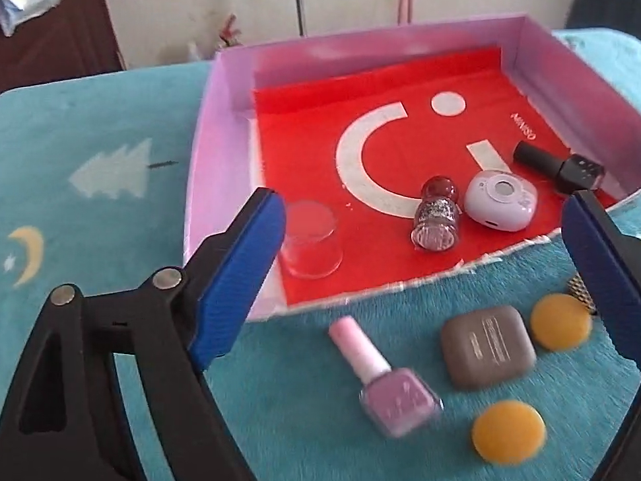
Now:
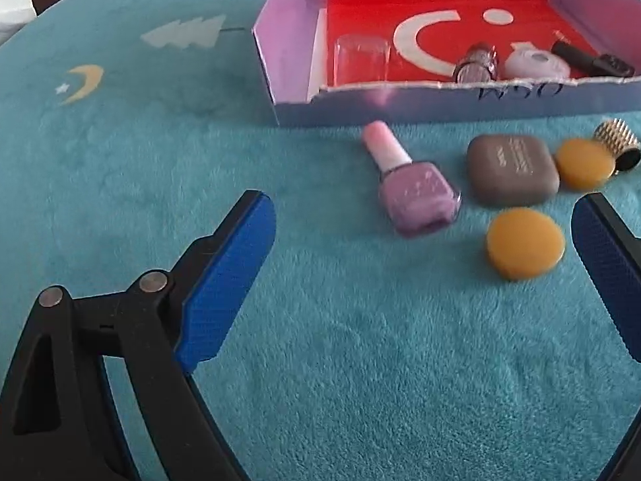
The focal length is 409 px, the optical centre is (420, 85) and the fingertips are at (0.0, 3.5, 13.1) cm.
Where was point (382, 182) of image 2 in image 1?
[363, 392]
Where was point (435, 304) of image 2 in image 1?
out of view
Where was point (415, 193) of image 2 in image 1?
[398, 411]
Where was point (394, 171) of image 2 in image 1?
[373, 384]
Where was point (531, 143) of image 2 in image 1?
[504, 319]
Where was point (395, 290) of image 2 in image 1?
out of view
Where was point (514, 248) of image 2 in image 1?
[499, 441]
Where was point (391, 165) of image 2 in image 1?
[368, 375]
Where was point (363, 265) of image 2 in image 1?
[364, 469]
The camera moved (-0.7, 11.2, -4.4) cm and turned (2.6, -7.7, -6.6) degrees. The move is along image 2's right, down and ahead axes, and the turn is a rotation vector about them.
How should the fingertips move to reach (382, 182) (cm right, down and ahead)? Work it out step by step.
In image 1: (363, 392)
Lens distortion: too large to triangulate
Depth ≈ 19.7 cm
Right of the camera = (x - centre x) · depth / focal length = (382 - 420) · 19.7 / 409 = -1.8 cm
Down from the camera = (y - centre y) · depth / focal length = (182 - 85) · 19.7 / 409 = 4.7 cm
From the fingertips = (right, down, depth) - fingertips = (-1.8, 4.7, 19.7) - (0.0, 3.5, 13.1) = (-1.8, 1.2, 6.6) cm
If I closed now, would that point be between the fingertips? no
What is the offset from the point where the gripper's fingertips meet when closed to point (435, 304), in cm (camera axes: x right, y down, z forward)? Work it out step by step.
In image 1: out of view, so can't triangulate
Depth ≈ 15.8 cm
Right of the camera ≈ 0.6 cm
Down from the camera ≈ 9.5 cm
From the fingertips = (right, down, depth) - fingertips = (0.6, 9.5, 15.8) - (0.0, 3.5, 13.1) = (0.6, 6.0, 2.7) cm
If I closed now, would that point be between the fingertips? no
